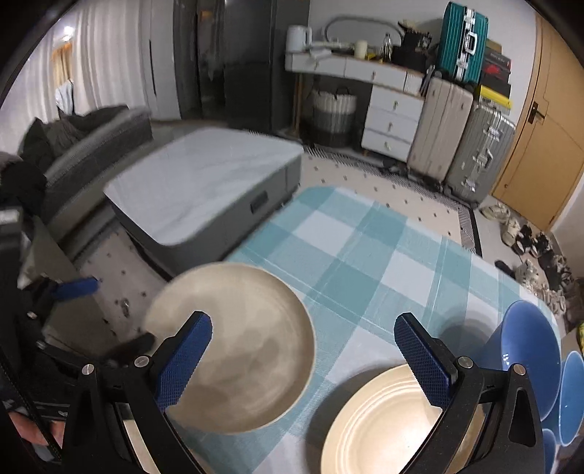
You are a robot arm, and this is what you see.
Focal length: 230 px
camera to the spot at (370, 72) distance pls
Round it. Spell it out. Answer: Forty inches.
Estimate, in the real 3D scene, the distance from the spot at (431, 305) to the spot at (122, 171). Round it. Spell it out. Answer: Sixty-two inches.
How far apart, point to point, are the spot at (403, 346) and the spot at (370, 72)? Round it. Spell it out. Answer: Sixty-one inches.
